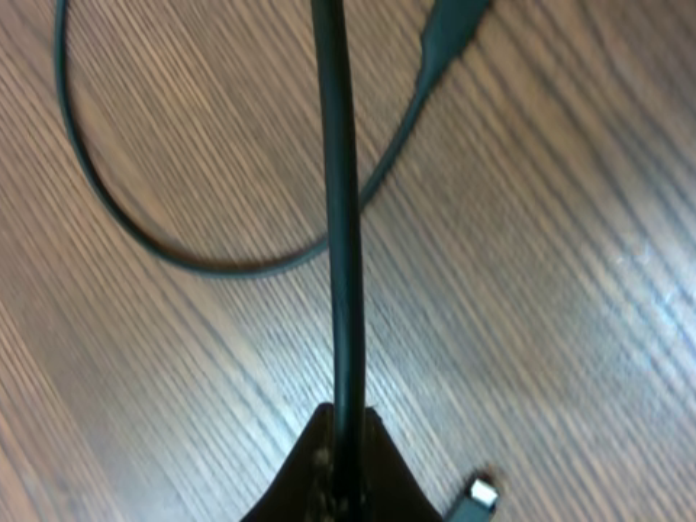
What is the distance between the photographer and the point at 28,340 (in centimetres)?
24.6

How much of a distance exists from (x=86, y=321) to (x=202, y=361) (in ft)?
0.225

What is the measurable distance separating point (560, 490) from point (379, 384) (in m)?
0.070

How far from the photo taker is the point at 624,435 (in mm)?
147

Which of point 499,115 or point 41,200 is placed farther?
point 41,200

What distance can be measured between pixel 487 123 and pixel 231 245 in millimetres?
106

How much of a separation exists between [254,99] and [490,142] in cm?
8.7

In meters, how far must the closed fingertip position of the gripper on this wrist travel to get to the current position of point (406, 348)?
0.077

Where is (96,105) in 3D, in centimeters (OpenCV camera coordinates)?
(-10.8, -6.7, 20.2)

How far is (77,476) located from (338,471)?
243 mm

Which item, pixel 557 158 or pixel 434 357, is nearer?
pixel 557 158

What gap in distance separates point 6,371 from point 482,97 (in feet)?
0.912

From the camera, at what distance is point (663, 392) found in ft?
0.461

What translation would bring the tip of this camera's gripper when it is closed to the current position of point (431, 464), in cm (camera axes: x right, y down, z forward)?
(3.1, 4.1, 7.8)

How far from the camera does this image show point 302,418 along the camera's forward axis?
0.190 metres

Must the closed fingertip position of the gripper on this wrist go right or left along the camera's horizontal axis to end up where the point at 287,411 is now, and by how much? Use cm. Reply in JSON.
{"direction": "left", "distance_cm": 2.4}

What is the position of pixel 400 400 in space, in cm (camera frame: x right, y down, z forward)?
(1.9, 5.1, 17.3)

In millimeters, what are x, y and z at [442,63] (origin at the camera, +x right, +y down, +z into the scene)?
(30, -62, 146)

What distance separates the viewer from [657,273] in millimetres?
136

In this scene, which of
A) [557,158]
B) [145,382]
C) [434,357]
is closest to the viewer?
[557,158]

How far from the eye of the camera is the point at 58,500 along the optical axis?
26.0cm

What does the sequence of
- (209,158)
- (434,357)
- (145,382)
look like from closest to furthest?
(434,357) < (209,158) < (145,382)

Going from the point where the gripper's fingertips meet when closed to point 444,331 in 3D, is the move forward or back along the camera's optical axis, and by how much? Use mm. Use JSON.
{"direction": "forward", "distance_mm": 68}

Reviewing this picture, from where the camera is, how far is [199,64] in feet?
0.592

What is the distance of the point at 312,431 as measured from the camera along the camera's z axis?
0.078 meters

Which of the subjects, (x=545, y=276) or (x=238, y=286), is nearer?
(x=545, y=276)

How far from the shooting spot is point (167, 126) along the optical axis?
0.191 metres
